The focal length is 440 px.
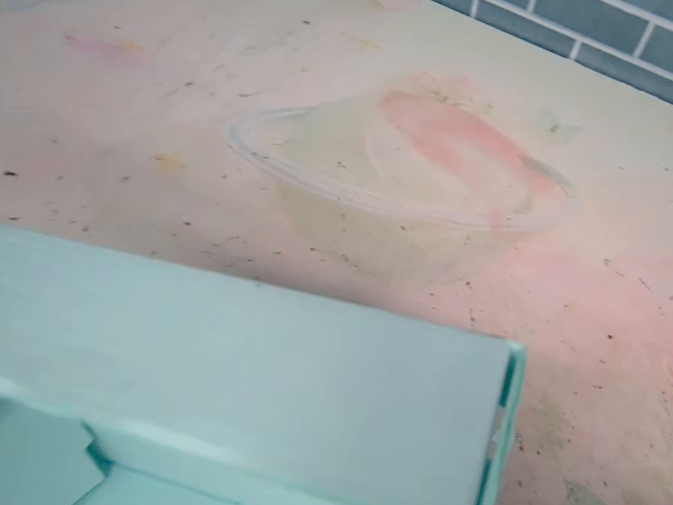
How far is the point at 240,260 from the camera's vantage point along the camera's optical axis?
31.1 centimetres

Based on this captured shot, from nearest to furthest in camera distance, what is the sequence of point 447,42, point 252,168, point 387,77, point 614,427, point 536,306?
point 614,427 → point 536,306 → point 252,168 → point 387,77 → point 447,42

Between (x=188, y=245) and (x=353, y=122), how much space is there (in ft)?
0.546

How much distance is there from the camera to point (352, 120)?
1.306 feet

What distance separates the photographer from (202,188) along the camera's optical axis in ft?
1.146

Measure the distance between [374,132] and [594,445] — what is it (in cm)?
28.2

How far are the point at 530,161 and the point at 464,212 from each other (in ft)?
0.298

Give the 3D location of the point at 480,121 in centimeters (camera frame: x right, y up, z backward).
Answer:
(13.2, 11.0, -40.3)

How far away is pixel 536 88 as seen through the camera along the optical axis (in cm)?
43.5

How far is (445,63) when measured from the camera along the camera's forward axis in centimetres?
45.5

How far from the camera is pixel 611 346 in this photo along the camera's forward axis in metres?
0.262

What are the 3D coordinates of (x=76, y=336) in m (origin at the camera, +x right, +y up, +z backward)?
(-0.053, -0.018, -0.109)

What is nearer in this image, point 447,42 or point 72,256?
point 72,256

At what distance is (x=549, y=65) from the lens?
18.14 inches

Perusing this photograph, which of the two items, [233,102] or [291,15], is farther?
[291,15]

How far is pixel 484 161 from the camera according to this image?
0.371 meters

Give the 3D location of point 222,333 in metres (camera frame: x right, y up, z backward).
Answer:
(-0.023, -0.017, -0.103)

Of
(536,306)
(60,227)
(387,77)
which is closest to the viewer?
(536,306)

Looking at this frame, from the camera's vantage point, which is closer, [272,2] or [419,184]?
[419,184]

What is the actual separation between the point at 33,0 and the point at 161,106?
0.553 feet

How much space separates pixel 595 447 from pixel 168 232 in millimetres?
295

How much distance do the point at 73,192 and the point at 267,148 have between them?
0.127 m

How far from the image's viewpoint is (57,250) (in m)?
0.136
